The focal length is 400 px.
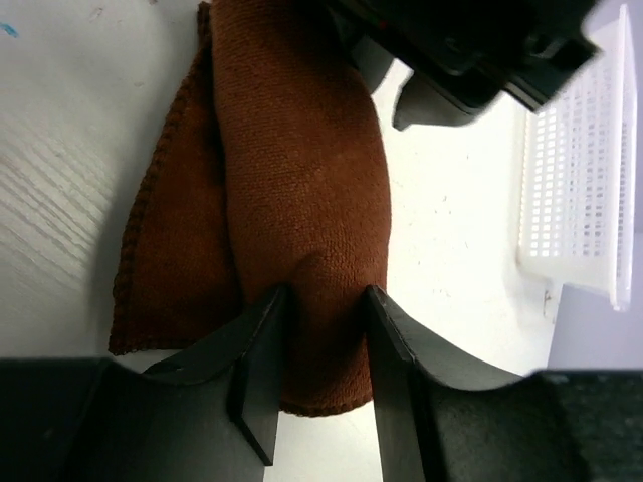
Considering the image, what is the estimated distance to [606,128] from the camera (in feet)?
1.429

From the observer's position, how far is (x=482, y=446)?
0.048m

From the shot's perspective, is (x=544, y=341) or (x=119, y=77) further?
(x=544, y=341)

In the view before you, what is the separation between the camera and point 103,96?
0.131 meters

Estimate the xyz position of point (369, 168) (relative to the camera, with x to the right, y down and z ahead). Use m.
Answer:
(0.014, -0.028, 0.142)

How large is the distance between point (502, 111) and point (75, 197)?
1.455ft

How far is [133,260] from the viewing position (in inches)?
5.35

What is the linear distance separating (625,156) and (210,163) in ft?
2.309

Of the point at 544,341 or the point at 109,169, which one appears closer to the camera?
the point at 109,169

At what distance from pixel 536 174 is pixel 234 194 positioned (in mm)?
465

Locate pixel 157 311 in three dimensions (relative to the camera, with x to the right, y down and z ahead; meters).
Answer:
(-0.062, 0.023, 0.141)

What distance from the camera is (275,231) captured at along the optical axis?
132mm

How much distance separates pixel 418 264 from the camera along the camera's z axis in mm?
299

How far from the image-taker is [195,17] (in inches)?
6.12

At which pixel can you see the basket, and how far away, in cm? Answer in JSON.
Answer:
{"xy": [568, 181], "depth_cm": 45.9}

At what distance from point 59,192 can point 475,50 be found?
0.404 feet

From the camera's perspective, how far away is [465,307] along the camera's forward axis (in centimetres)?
37.2

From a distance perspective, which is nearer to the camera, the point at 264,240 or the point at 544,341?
the point at 264,240
